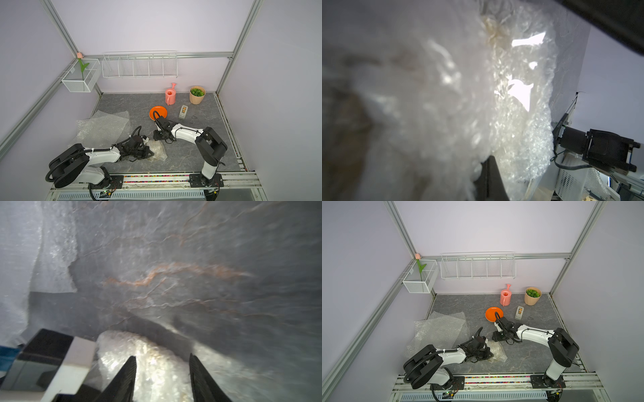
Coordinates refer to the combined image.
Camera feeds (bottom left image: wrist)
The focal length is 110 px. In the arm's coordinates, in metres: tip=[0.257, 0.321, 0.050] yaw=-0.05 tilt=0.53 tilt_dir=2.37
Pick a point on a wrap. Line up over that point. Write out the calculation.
Wrap: at (162, 357)
Going straight down, the gripper lands at: (174, 343)
Offset right in the picture ≈ -0.010 m
Offset up in the picture ≈ -0.013 m
Picture right, in the arm's axes = (cos(yaw), sin(yaw)) = (cos(-0.05), sin(-0.05)) = (0.999, -0.050)
Picture up, in the arm's axes = (-sin(yaw), cos(yaw)) = (0.050, 0.999)
Move = offset right · picture right + offset up · picture up = -0.010 · (0.999, -0.050) + (-0.013) · (0.050, 0.999) = (-0.011, -0.012) m
New position = tip + move = (0.257, 0.321) + (-0.011, -0.012) = (0.246, 0.309) m
Distance to move = √((-0.011)² + (-0.012)²) = 0.016 m
Lined up to begin with (within 0.02 m)? 0.016 < 0.02, so yes
